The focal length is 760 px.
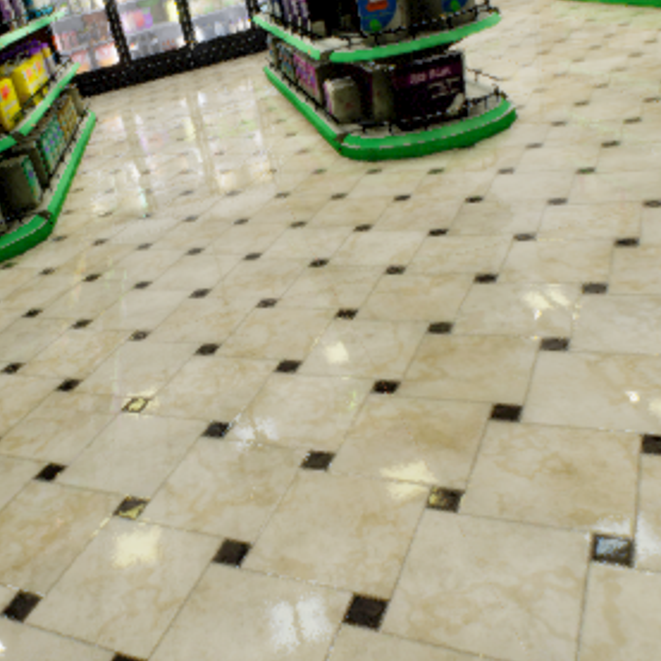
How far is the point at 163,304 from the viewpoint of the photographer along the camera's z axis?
3.82 meters

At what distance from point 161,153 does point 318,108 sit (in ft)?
4.98

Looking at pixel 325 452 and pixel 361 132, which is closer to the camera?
pixel 325 452

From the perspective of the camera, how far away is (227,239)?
4459mm

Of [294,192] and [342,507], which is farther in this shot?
[294,192]

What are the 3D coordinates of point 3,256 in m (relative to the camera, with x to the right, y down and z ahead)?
(-2.23, -0.51, 4.89)

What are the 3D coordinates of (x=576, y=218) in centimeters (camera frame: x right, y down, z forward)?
(114, -56, 382)

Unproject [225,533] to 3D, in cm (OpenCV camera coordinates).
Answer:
(-33, 59, 229)

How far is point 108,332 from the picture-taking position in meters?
3.64

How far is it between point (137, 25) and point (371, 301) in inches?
363

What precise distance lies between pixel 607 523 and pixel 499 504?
0.88 ft

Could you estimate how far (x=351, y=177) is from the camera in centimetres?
504

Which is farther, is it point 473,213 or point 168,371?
point 473,213

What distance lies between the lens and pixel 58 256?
479 centimetres

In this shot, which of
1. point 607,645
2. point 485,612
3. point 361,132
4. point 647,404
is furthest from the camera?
point 361,132

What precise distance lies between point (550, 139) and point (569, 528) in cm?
339

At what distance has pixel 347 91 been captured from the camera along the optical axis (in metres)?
5.61

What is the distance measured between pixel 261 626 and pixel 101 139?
7.02 metres

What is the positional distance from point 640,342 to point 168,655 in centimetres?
187

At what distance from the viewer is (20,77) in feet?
19.0

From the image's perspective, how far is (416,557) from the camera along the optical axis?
210cm

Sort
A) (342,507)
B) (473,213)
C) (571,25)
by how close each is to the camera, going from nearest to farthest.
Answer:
(342,507)
(473,213)
(571,25)

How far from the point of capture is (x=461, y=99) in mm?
5198
